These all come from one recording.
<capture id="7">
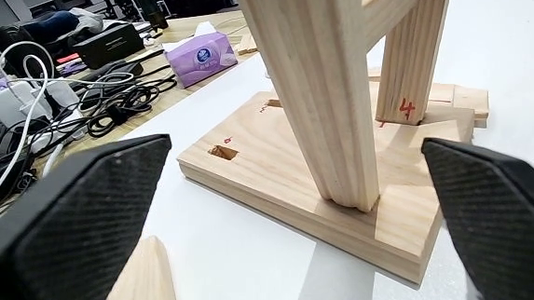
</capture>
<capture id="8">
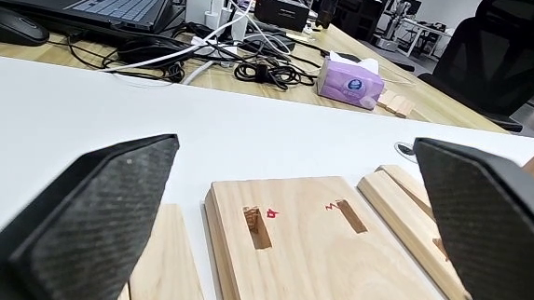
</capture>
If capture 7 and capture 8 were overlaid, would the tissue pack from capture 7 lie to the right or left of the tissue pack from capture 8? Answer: left
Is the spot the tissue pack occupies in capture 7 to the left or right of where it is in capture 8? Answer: left
